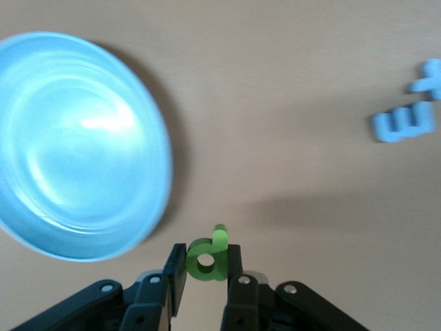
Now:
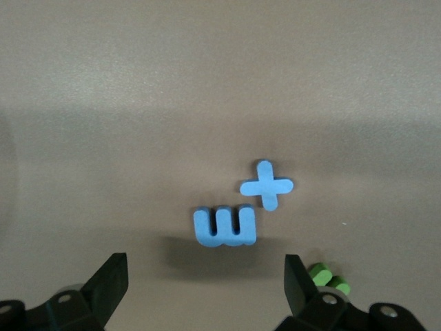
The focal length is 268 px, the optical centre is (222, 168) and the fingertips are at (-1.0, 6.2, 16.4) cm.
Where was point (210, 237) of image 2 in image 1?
[394, 134]
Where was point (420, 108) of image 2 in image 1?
out of view
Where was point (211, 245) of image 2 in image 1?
[394, 140]
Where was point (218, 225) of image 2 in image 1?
[399, 122]
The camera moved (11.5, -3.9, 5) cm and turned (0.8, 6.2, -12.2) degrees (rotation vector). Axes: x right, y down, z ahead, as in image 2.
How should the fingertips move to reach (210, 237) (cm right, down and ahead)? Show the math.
In image 1: (394, 134)
Lens distortion: small
Without the rotation = (394, 134) rotated by (-0.8, -6.2, 12.2) degrees = (358, 172)
Shift in x = 358 - 210 = 148 px
Pixels from centre = 358 - 222 = 136 px
Depth = (focal length · move right - pixels from centre · move ahead) / shift = (268 · 11.5 - 136 · 5) / 148 = (3082 - 680) / 148 = 2402 / 148 = 16.2 cm
Right of the camera = (x - centre x) · depth / focal length = (210 - 222) · 16.2 / 268 = -0.7 cm
Down from the camera = (y - centre y) · depth / focal length = (237 - 168) · 16.2 / 268 = 4.2 cm
From the fingertips = (right, down, depth) - fingertips = (-0.7, 4.2, 16.2) - (-1.0, 6.2, 16.4) = (0.3, -2.0, -0.2) cm
Between the fingers? no
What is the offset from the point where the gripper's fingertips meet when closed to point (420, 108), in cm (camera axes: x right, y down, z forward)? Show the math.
In image 1: out of view, so can't triangulate
Depth by eye ≈ 14.5 cm
Right of the camera = (x - centre x) · depth / focal length = (420 - 222) · 14.5 / 268 = 10.7 cm
Down from the camera = (y - centre y) · depth / focal length = (108 - 168) · 14.5 / 268 = -3.2 cm
From the fingertips = (right, down, depth) - fingertips = (10.7, -3.2, 14.5) - (-1.0, 6.2, 16.4) = (11.7, -9.4, -1.9) cm
Between the fingers? no
